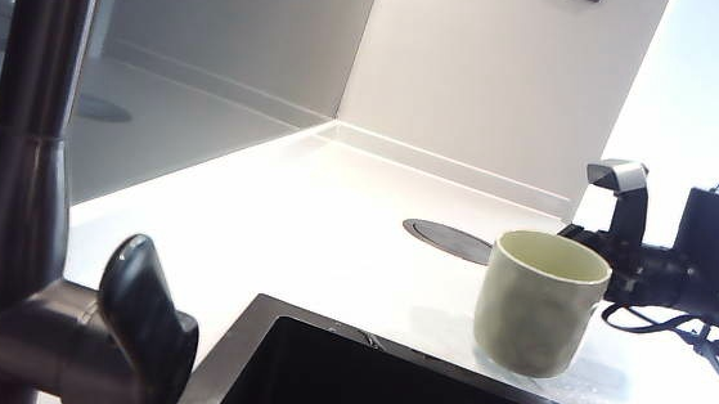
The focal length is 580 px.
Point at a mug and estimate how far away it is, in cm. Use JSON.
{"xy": [539, 303], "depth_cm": 44.7}
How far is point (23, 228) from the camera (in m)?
0.20
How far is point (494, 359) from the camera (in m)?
0.48
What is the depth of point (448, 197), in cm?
116.9
